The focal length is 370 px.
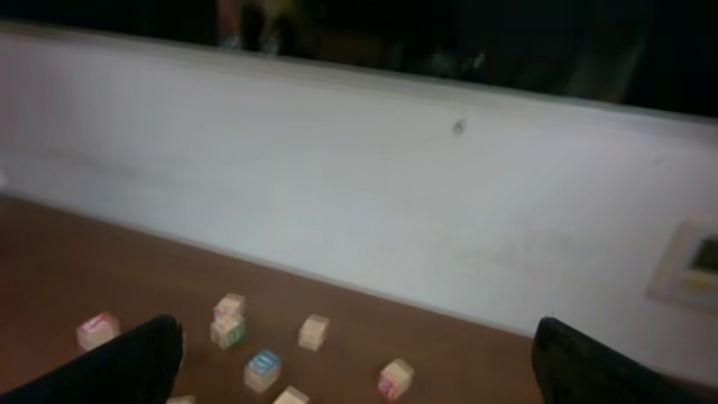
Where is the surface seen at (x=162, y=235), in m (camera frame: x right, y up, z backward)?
(-0.422, -0.074, -0.788)

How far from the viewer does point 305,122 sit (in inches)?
24.94

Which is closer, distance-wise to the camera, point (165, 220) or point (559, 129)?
point (559, 129)

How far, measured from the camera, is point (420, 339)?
1.954 feet

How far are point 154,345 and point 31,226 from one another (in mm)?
916

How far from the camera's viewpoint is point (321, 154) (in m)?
0.644

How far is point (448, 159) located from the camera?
58.9 cm

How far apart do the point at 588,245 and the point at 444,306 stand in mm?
261

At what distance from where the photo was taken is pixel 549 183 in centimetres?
56.0

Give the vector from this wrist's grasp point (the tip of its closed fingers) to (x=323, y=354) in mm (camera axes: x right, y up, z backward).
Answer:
(-47, -191, -442)

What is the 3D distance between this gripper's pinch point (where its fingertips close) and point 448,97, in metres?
0.523

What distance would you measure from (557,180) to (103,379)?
60.7cm

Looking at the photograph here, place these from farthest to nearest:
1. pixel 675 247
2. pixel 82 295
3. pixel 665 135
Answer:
1. pixel 82 295
2. pixel 675 247
3. pixel 665 135

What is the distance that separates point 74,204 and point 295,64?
2.132 ft

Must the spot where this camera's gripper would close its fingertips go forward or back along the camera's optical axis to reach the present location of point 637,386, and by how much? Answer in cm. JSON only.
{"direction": "back", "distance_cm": 3.3}

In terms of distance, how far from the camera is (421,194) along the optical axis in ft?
2.032

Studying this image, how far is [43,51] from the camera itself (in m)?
0.733

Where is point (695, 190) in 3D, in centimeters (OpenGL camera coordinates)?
(48.1, 1.5, -51.1)

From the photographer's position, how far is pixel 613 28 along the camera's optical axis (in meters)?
0.486

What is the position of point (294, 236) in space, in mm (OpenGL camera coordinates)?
(-120, -69, -713)

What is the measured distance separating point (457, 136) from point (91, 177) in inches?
30.86

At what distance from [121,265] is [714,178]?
957 mm

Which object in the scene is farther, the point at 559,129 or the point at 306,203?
the point at 306,203

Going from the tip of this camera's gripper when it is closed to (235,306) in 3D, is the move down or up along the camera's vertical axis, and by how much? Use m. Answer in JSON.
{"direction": "down", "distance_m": 0.129}

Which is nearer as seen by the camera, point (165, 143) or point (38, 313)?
point (38, 313)

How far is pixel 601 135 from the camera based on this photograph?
0.521 metres

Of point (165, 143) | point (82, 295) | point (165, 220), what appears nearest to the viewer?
point (82, 295)
